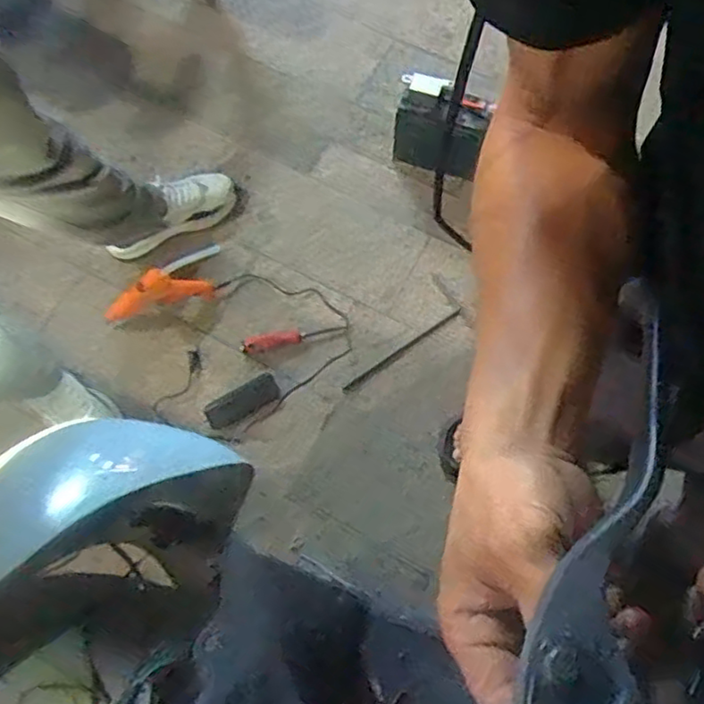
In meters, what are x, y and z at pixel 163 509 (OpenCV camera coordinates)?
(-0.247, 0.206, 0.858)

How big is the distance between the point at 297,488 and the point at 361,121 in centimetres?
76.6

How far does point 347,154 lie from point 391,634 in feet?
3.071

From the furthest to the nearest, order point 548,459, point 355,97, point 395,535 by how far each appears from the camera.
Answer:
point 355,97
point 395,535
point 548,459

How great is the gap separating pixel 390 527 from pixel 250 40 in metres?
1.073

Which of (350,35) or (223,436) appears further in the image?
(350,35)

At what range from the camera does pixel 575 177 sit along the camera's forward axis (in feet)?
1.122

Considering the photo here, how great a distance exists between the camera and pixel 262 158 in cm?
131.8

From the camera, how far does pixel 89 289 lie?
1.253 metres

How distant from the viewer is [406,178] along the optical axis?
1333 millimetres

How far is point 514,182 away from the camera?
1.171 ft

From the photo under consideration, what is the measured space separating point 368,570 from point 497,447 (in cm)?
88.0

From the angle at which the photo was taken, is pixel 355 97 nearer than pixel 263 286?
No

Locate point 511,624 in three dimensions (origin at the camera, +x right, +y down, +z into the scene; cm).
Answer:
(6.4, 10.9, 26.1)

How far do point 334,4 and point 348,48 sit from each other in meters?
0.138

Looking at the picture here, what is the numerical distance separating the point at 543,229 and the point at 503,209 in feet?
0.103

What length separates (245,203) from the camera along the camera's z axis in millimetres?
1285

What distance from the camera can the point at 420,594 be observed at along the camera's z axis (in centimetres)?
108.6

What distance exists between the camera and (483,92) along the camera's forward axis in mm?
1412

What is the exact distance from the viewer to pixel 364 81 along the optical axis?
1394 mm

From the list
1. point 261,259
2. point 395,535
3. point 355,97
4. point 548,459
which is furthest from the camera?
point 355,97

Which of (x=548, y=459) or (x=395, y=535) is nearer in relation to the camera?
(x=548, y=459)

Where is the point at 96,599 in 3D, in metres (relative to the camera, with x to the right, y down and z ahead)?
(-0.300, 0.291, 0.771)
